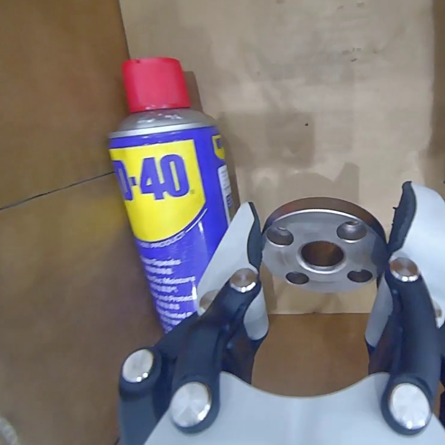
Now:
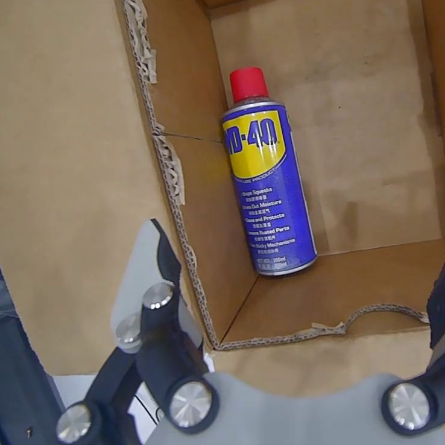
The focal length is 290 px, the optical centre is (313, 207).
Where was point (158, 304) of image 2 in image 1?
moved
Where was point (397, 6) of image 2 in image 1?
out of view
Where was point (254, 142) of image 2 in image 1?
[150, 190]
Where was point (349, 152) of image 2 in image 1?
[314, 190]
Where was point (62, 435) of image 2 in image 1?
on the gripper
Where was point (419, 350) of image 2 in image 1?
out of view
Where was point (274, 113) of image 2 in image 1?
[187, 143]
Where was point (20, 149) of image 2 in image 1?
out of view
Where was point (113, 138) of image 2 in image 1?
out of view
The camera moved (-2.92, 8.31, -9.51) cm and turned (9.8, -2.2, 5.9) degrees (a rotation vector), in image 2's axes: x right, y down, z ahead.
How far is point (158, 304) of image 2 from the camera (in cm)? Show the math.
In image 1: it moved, so can't triangulate
Depth ≈ 8.0 cm
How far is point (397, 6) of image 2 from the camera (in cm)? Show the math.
In image 1: out of view, so can't triangulate
Depth ≈ 28.2 cm
